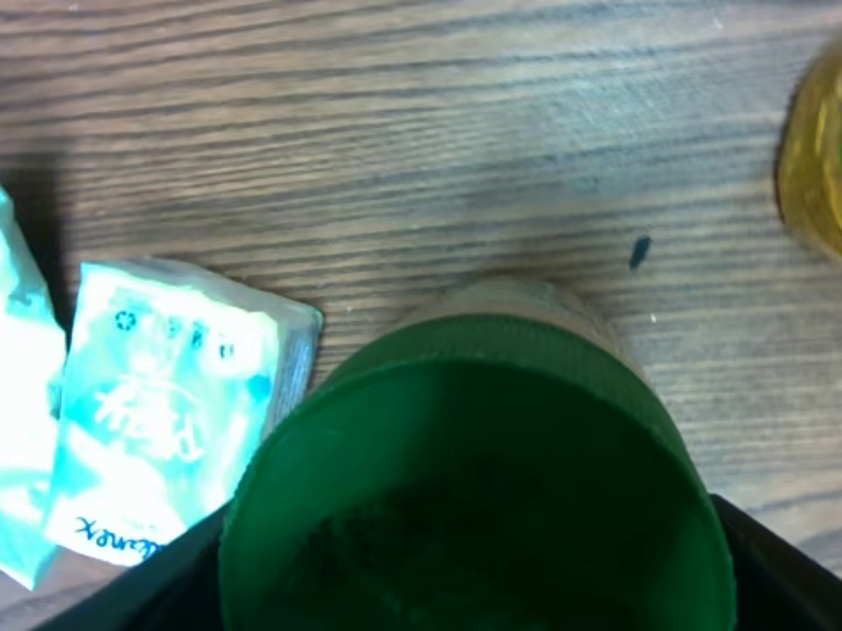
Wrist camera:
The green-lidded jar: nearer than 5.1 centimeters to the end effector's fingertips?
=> yep
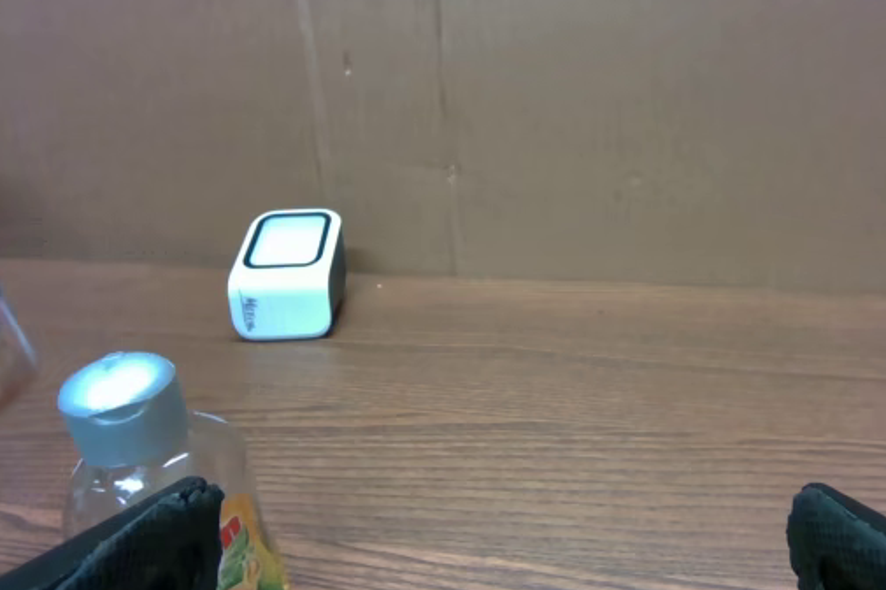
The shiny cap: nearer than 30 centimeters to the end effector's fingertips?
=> yep
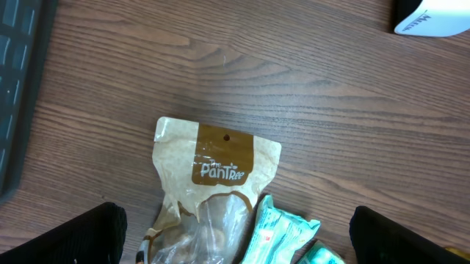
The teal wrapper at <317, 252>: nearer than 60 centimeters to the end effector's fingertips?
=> yep
